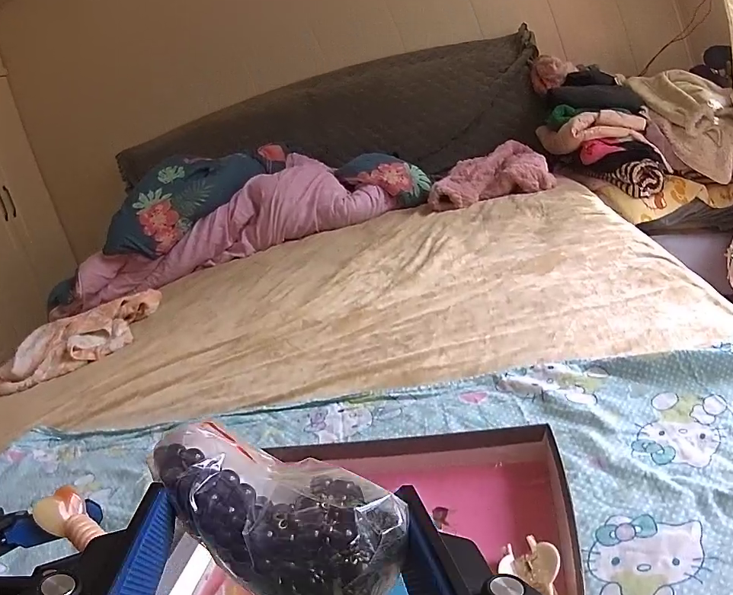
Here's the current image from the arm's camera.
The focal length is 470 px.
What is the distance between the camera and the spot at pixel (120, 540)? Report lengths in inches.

3.0 in, roughly.

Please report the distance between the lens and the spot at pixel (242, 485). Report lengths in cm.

Its depth is about 10.3 cm.

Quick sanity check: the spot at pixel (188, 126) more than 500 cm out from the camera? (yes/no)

No.

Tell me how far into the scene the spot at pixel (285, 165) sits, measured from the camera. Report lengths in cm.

Depth: 191.2 cm.

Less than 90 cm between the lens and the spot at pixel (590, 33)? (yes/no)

No.

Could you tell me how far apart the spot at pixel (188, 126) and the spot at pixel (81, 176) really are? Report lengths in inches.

My estimate is 33.3 in.

